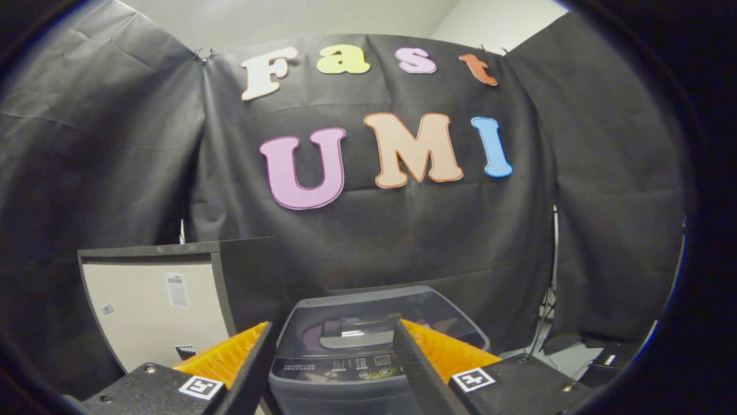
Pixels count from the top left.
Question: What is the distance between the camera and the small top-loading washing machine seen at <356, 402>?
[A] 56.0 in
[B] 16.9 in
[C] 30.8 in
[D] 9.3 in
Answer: [D] 9.3 in

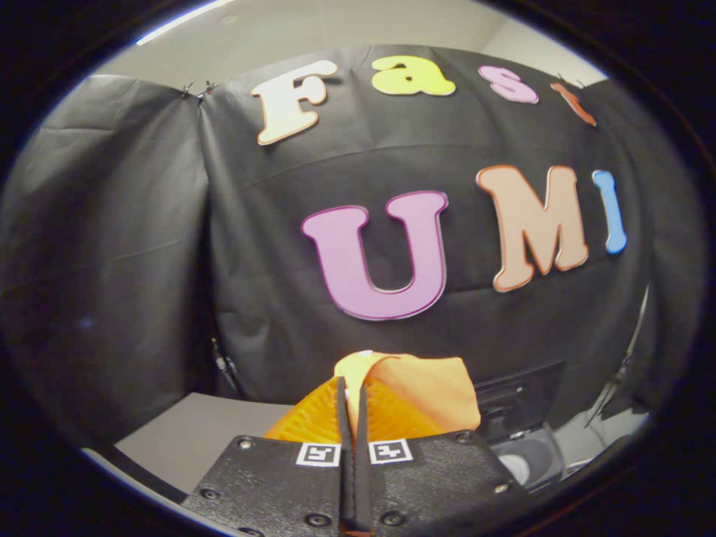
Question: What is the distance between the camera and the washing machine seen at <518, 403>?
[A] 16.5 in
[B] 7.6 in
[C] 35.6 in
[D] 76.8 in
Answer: [A] 16.5 in

